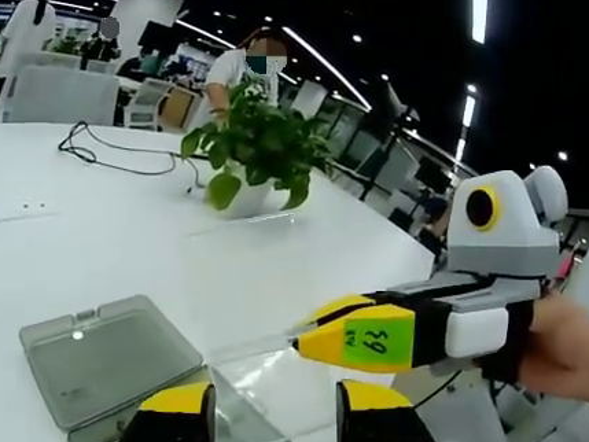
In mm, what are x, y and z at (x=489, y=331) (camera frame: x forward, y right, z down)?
(103, 90, 46)

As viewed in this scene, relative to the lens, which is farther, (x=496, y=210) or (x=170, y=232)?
(x=170, y=232)

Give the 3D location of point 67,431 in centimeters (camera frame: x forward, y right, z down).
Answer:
(11.8, -16.5, 14.9)

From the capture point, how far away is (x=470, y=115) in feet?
12.79

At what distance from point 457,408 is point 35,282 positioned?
0.55 metres

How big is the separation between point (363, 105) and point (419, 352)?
19.301 ft

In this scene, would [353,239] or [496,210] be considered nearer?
[496,210]

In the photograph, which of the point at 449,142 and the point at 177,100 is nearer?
the point at 177,100

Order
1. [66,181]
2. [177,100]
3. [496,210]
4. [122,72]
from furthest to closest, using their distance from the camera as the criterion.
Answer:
1. [177,100]
2. [122,72]
3. [66,181]
4. [496,210]

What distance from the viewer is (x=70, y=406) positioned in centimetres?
14.3

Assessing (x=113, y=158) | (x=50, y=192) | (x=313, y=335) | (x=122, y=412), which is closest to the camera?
(x=313, y=335)

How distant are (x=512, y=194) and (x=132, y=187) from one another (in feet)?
2.19

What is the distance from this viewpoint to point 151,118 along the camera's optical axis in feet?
8.72

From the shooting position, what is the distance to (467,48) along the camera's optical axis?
266.8cm

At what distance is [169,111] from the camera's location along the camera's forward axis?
415.1cm

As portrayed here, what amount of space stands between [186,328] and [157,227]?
0.24 meters

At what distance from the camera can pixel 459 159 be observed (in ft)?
16.75

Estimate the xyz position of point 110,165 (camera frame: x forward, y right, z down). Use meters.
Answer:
(0.627, -0.465, -0.158)

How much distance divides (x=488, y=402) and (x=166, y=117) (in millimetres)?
4929

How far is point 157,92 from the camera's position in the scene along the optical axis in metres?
2.47

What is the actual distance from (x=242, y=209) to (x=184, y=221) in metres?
0.16

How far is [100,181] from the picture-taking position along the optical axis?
0.53 metres

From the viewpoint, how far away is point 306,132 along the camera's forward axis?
63.3 centimetres
